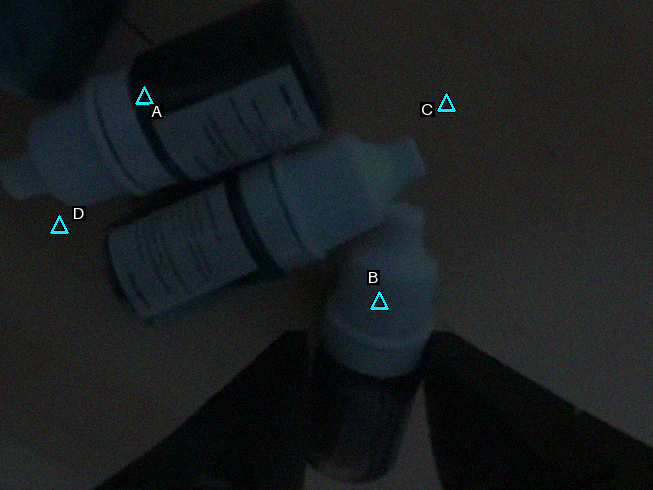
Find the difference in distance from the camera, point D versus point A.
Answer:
2.5 centimeters
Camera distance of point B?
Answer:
9.6 centimeters
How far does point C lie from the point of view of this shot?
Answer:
9.8 centimeters
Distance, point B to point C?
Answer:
3.2 centimeters
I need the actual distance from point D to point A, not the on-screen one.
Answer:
3.7 centimeters
